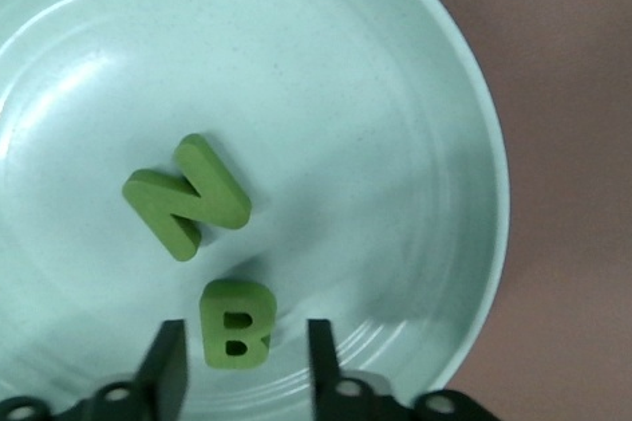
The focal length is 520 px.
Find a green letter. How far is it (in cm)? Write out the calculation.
Location: (237, 309)
Edge pixels: (201, 324), (273, 324)
Apparent size = 273 - 201 = 72 px
Real size: about 2.4 cm
Distance = focal length * real size / apparent size = 520 * 2.4 / 72 = 17.3 cm
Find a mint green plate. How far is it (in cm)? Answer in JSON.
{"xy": [79, 6], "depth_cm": 14.7}
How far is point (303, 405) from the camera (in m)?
0.184
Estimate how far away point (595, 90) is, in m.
0.152
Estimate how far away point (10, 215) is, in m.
0.171
